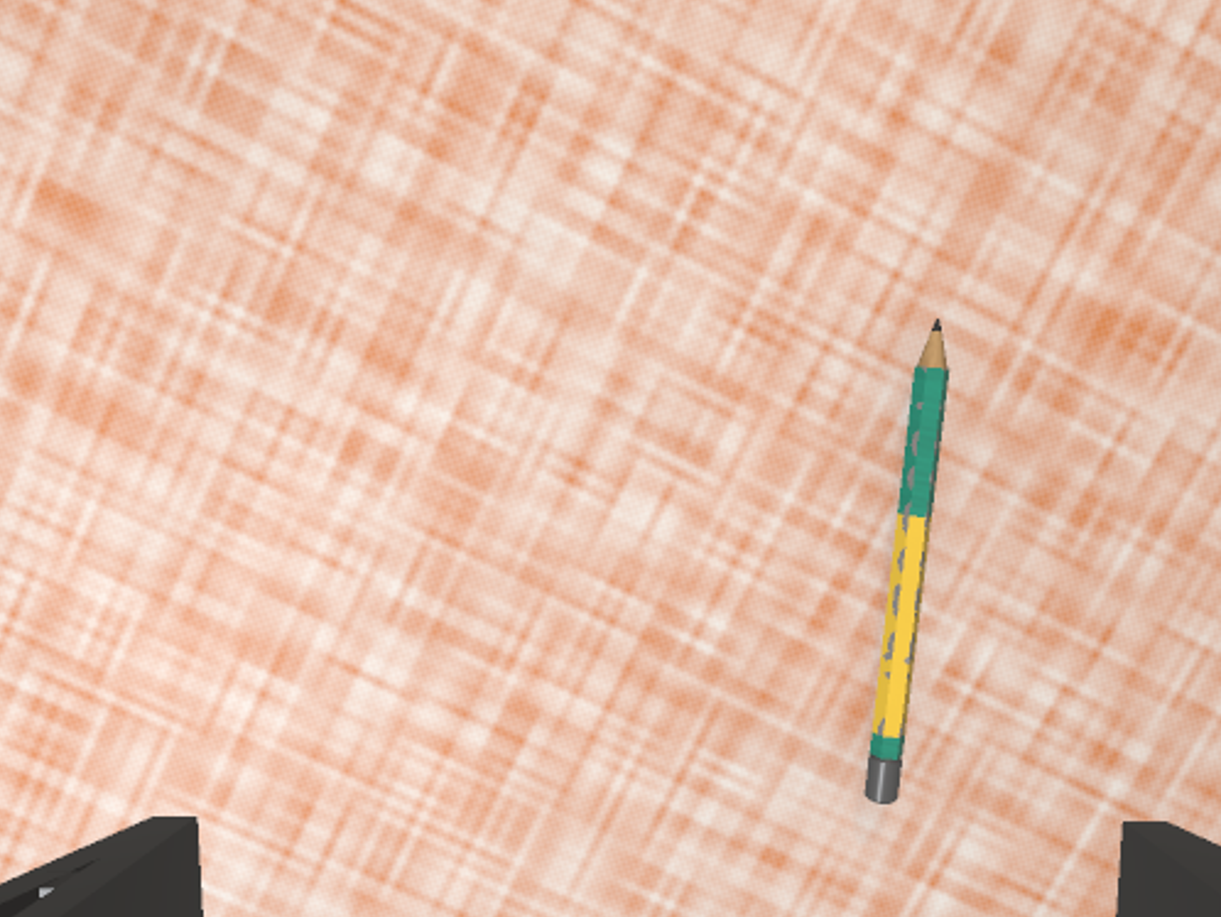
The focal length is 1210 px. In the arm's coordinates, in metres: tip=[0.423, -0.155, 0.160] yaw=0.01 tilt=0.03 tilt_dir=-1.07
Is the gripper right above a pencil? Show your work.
Pencil: at (908, 570)
Going straight down, the gripper lands at: (652, 554)
Error right in the picture ≈ 0.067 m
Error up in the picture ≈ -0.003 m
Picture right, in the arm's axes = (cos(yaw), sin(yaw)) = (cos(0.01), sin(0.01)) = (1.000, 0.010)
Picture up, in the arm's axes = (-sin(yaw), cos(yaw)) = (-0.010, 1.000)
Move = error right · picture right + error up · picture up = 0.067 · (1.000, 0.010) + (-0.003) · (-0.010, 1.000) = (0.067, -0.002) m
New position = tip + move = (0.423, -0.155) + (0.067, -0.002) = (0.490, -0.157) m
Length of the move = √(0.067² + (-0.002)²) = 0.067 m
Lined up (within 0.02 m)? 0.067 ≥ 0.02, so no
